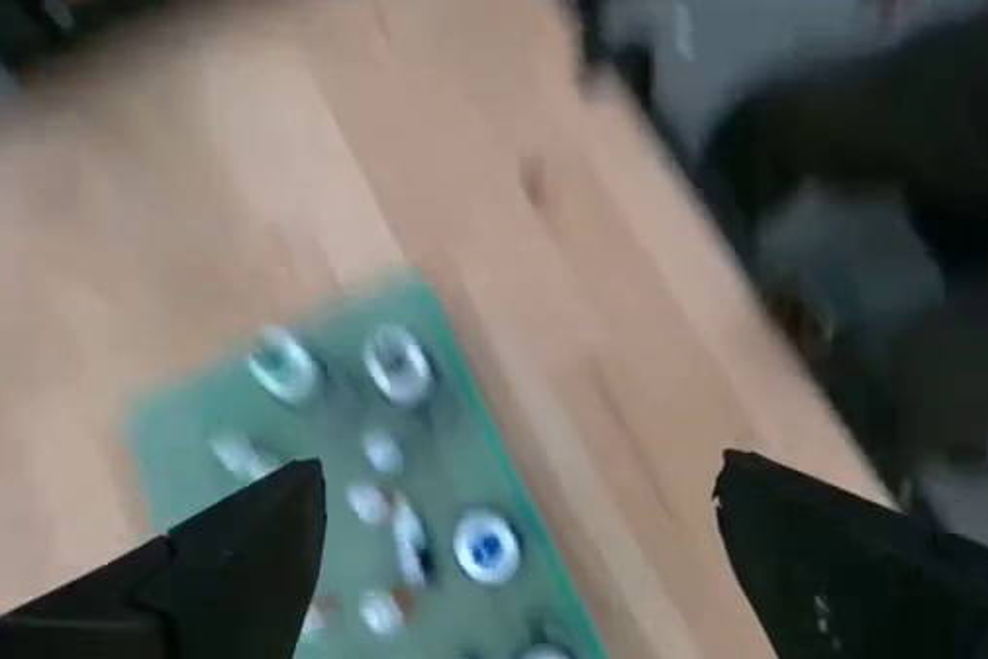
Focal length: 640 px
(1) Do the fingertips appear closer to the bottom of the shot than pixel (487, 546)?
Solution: No.
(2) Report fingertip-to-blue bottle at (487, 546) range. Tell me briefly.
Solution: About 27.5 centimeters.
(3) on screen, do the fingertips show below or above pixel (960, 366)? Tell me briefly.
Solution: In the frame, the fingertips are below pixel (960, 366).
